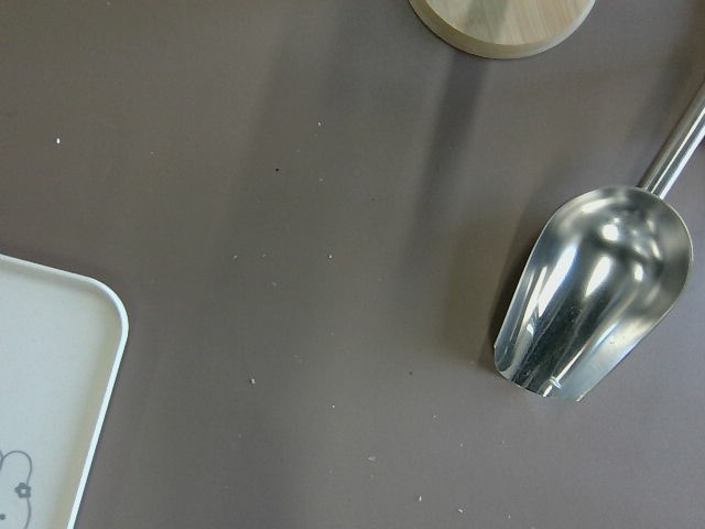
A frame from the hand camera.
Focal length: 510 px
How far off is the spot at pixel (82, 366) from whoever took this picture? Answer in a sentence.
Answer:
The camera is 0.337 m from the spot at pixel (82, 366).
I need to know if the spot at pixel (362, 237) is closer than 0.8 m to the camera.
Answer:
Yes.
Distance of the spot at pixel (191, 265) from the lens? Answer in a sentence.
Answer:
The depth is 0.347 m.
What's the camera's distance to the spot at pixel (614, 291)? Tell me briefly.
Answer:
Roughly 0.332 m.
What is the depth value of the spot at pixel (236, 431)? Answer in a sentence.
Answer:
It's 0.342 m away.
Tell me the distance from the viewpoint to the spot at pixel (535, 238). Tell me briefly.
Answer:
About 0.360 m.
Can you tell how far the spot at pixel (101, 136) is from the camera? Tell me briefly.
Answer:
Depth: 0.349 m.
